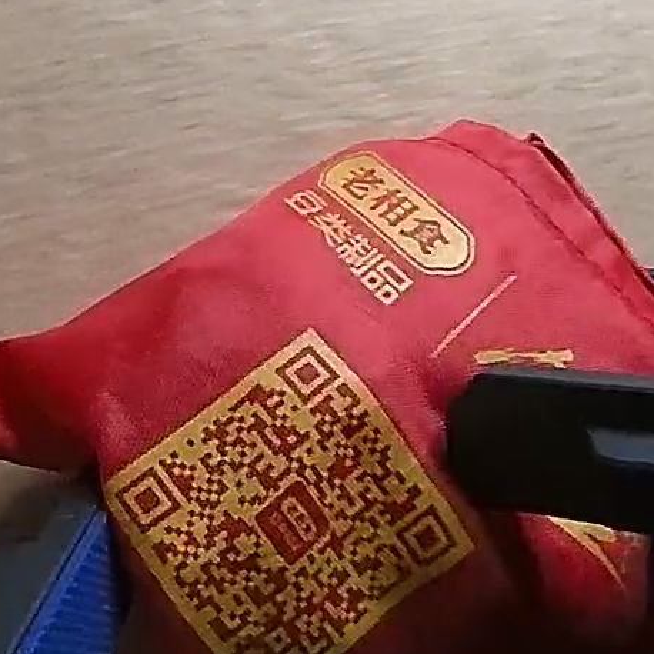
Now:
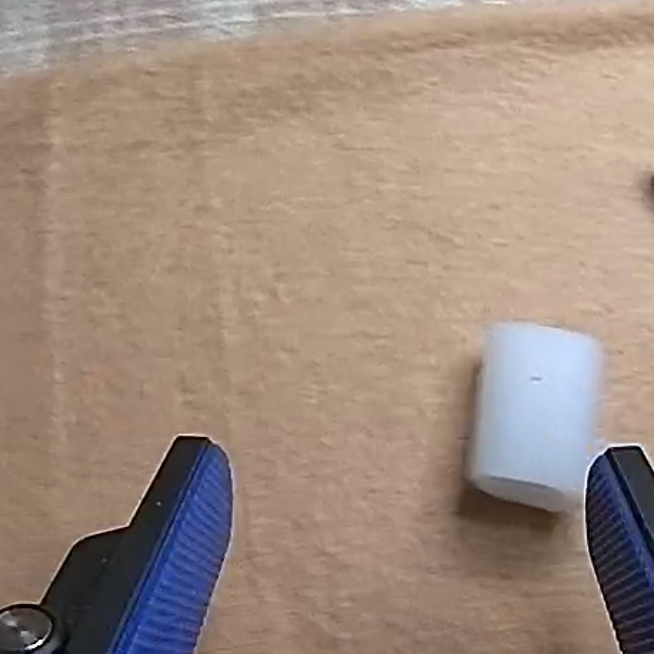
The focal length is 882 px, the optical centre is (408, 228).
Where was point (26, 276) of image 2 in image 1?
out of view
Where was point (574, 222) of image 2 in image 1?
out of view
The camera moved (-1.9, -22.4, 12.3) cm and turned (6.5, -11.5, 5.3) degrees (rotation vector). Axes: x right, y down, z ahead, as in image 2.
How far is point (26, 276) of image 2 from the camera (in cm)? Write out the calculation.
Match in image 1: out of view, so can't triangulate
Depth ≈ 15.8 cm
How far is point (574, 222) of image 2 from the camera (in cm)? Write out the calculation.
Match in image 1: out of view, so can't triangulate
Depth ≈ 17.4 cm
